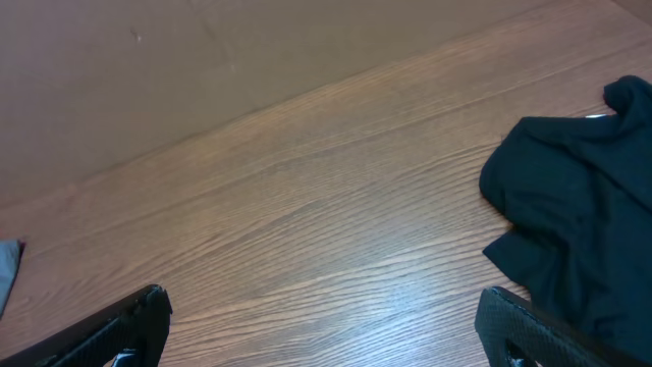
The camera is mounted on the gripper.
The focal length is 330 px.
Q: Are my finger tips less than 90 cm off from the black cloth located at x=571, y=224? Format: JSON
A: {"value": true}
